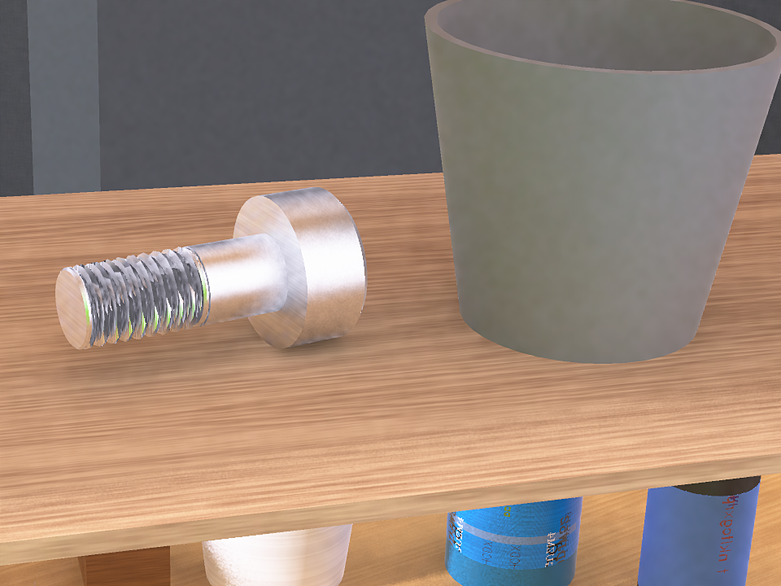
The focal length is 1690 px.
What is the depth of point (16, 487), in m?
0.349
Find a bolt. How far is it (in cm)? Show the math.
Position in the image: (251, 274)
Edge pixels: (56, 305), (364, 257)
Size in the image = √((364 - 56)² + (305 - 257)²) = 312 px
Real size ≈ 7.4 cm
Distance = focal length · real size / size in the image = 1690 · 7.4 / 312 = 40.1 cm
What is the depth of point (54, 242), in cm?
48.1
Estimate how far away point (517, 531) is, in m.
0.704
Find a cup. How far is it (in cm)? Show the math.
Position in the image: (594, 164)
Edge pixels: (444, 181), (744, 181)
Size in the image = 744 - 444 = 300 px
Real size ≈ 7.4 cm
Distance = focal length · real size / size in the image = 1690 · 7.4 / 300 = 41.7 cm
